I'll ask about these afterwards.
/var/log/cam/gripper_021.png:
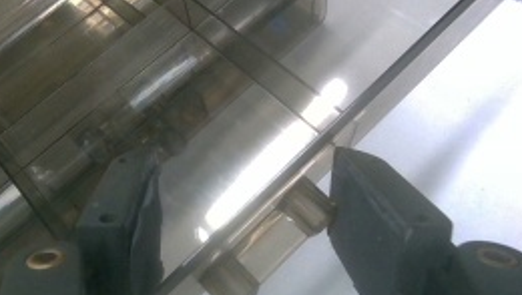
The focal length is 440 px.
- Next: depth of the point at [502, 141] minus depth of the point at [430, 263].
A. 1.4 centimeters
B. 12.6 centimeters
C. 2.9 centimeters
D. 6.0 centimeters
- B. 12.6 centimeters
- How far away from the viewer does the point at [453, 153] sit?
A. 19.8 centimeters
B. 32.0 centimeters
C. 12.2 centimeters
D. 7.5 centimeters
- A. 19.8 centimeters
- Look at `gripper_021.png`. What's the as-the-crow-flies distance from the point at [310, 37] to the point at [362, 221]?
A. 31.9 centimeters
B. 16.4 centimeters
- B. 16.4 centimeters
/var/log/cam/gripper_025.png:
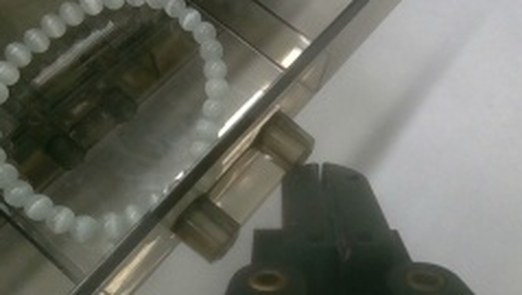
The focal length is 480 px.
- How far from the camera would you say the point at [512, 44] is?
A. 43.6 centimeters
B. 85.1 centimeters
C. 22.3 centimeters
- C. 22.3 centimeters
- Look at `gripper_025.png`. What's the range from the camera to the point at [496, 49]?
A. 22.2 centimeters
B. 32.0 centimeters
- A. 22.2 centimeters
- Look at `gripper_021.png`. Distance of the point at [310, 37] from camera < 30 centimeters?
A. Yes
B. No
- A. Yes
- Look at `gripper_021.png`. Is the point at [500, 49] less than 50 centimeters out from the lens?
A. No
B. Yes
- B. Yes
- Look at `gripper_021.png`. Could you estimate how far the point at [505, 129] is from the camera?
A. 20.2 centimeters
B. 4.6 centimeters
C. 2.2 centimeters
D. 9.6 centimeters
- A. 20.2 centimeters
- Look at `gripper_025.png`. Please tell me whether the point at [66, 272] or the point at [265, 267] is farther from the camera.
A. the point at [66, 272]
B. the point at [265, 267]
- A. the point at [66, 272]
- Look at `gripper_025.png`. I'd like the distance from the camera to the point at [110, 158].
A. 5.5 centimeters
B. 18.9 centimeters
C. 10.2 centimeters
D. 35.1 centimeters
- B. 18.9 centimeters
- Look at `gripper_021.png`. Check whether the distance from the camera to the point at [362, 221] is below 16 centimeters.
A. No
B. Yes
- B. Yes
